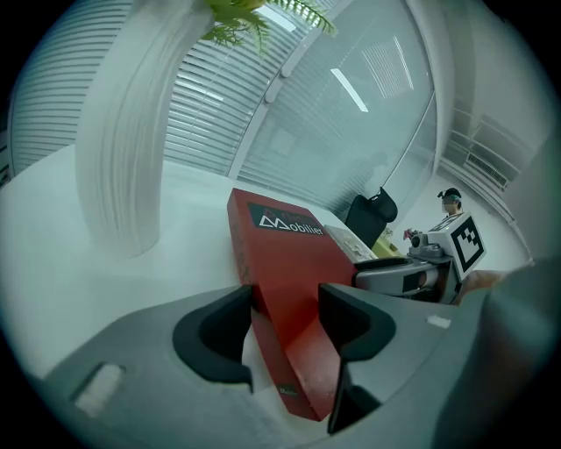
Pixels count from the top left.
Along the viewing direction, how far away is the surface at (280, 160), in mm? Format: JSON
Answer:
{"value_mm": 488}
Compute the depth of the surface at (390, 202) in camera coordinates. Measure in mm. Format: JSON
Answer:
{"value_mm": 811}
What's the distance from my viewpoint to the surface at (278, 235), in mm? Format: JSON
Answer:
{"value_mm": 128}
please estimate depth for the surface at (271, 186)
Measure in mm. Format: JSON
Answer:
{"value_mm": 541}
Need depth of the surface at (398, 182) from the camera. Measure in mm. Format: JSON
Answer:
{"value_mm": 1061}
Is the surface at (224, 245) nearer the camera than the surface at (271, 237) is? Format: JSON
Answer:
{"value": false}
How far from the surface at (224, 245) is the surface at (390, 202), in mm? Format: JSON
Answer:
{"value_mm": 1100}
